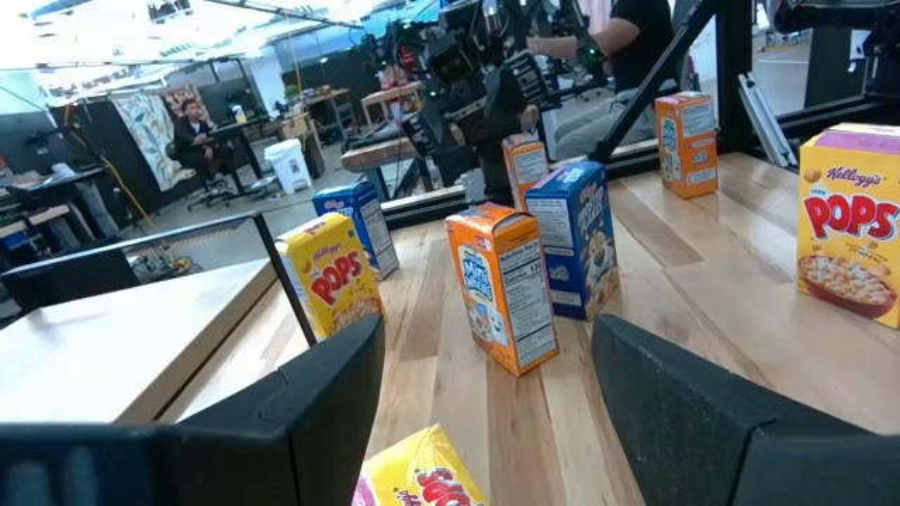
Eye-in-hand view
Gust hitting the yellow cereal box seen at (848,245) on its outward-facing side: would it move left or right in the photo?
left
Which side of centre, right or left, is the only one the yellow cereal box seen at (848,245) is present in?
right
